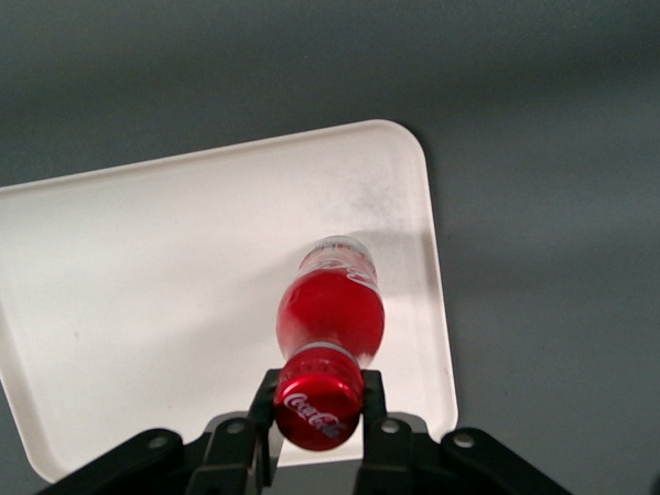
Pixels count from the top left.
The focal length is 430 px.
Looking through the camera, the bottle at (x=331, y=315) is about 17 cm away.
Ranking the spot at (x=155, y=64) and the spot at (x=219, y=406) by depth, the farther comes out as the spot at (x=219, y=406).
The estimated depth of the tray at (x=153, y=303) from the camera is 35 cm.
Of the two, the spot at (x=115, y=15) and the spot at (x=80, y=381), the farther is the spot at (x=80, y=381).
The spot at (x=656, y=99) is at a depth of 29 cm.
